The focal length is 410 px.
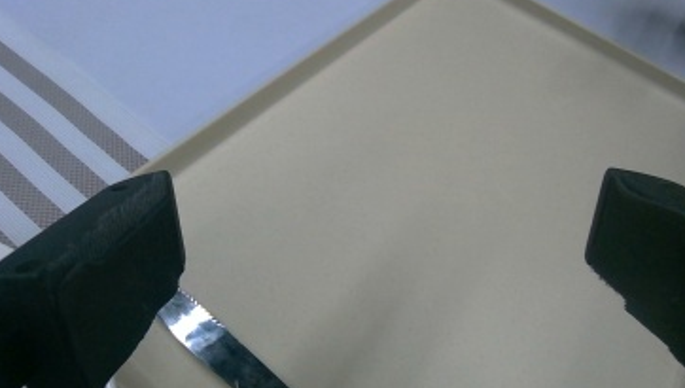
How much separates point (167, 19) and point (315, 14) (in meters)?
0.102

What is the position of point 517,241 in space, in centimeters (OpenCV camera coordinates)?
(9.5, 2.6, 22.0)

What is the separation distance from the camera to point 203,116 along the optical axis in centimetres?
24.0

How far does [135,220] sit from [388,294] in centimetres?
14.1

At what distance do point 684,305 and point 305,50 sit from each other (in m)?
0.261

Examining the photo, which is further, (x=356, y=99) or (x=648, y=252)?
(x=356, y=99)

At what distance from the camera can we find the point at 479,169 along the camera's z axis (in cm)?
24.3

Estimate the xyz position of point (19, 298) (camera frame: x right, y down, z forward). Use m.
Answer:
(-0.042, 0.014, 0.054)

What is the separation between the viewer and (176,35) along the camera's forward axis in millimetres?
274

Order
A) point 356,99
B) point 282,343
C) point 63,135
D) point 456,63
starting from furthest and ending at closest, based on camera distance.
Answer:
1. point 456,63
2. point 356,99
3. point 63,135
4. point 282,343

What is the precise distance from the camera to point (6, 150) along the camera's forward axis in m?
0.211

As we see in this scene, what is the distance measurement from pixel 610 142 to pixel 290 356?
0.250 m

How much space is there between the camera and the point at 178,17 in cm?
28.3

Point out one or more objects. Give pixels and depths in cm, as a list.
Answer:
- blade [228,360]: 16.8 cm
- tray [445,161]: 24.3 cm

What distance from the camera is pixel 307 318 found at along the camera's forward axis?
18.2cm

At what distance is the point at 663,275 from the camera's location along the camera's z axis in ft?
0.219

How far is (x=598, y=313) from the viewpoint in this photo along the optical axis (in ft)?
0.665

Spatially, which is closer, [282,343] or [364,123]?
[282,343]
